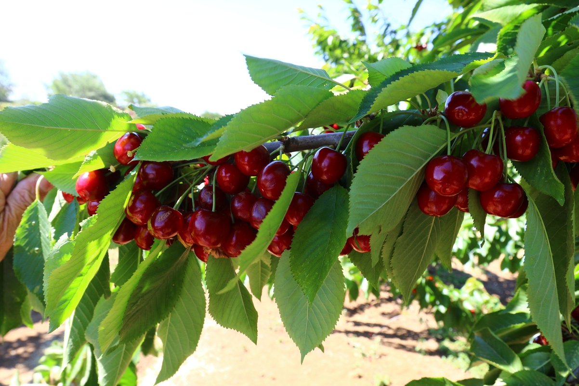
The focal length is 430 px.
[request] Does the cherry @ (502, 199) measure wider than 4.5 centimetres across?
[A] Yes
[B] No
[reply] B
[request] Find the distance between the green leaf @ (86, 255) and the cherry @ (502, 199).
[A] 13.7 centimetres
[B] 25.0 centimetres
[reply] B
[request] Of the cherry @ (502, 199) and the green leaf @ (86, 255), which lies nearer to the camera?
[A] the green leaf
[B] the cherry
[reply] B
